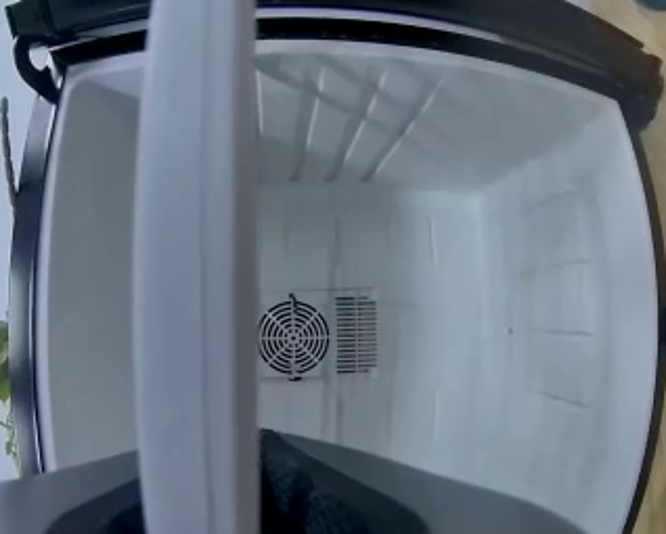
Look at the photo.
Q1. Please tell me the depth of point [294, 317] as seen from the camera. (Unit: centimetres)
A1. 34.8

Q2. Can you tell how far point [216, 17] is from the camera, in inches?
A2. 2.3

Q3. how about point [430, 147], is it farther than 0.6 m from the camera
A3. no

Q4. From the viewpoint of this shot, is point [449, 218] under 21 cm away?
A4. no

